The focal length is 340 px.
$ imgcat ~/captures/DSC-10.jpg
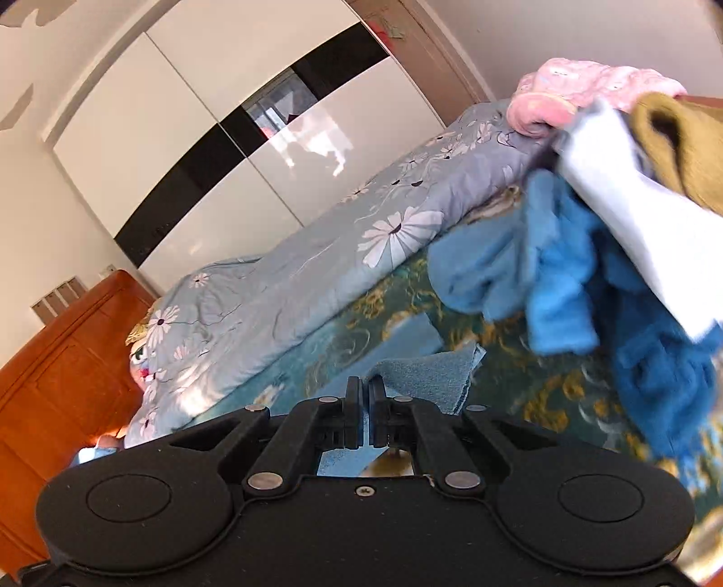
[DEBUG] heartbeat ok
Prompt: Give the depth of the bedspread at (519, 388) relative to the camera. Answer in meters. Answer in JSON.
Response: {"result_m": 0.29}

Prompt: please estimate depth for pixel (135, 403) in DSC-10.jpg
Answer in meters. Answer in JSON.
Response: {"result_m": 1.19}

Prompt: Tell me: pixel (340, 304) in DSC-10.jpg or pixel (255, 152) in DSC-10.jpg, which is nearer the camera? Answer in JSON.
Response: {"result": "pixel (340, 304) in DSC-10.jpg"}

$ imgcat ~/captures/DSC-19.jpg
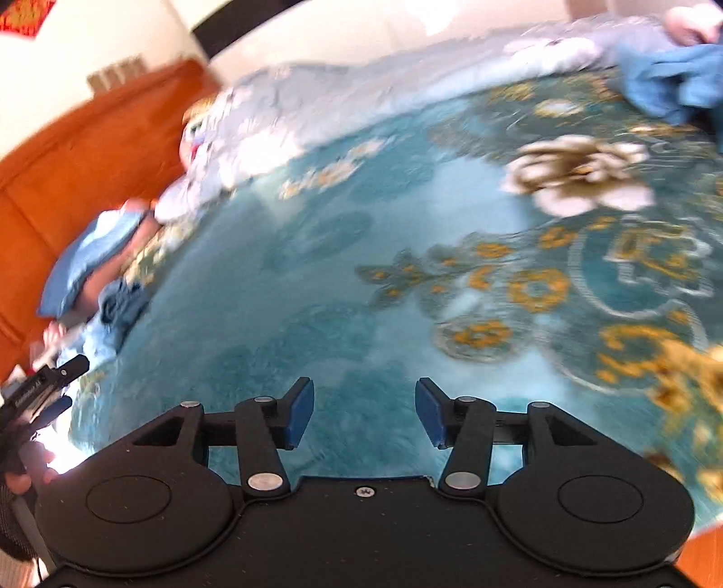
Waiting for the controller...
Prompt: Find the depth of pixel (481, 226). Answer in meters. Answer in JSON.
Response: {"result_m": 0.25}

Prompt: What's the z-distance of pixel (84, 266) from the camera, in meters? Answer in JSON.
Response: {"result_m": 0.62}

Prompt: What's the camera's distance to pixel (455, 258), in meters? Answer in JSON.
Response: {"result_m": 0.24}

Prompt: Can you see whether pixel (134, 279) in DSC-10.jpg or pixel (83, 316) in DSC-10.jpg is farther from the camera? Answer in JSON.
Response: {"result": "pixel (134, 279) in DSC-10.jpg"}

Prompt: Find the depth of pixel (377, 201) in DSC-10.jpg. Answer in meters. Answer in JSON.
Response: {"result_m": 1.12}

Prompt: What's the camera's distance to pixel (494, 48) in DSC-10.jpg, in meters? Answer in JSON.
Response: {"result_m": 2.08}

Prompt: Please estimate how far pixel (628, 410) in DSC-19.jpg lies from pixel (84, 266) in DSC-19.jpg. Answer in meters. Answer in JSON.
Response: {"result_m": 0.98}

